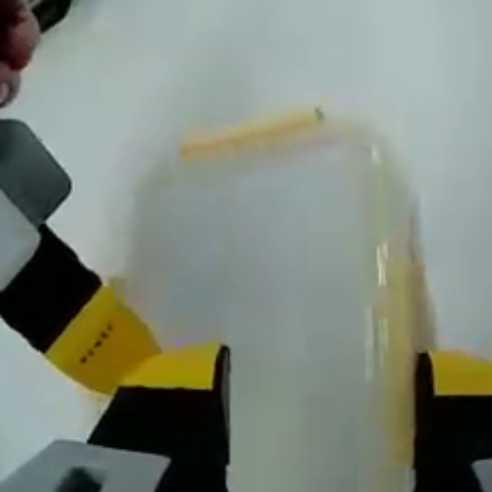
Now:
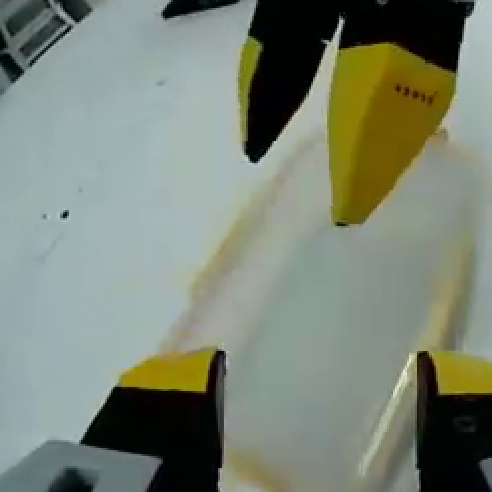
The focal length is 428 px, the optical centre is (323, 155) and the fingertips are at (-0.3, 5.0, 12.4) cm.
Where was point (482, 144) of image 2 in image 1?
[364, 102]
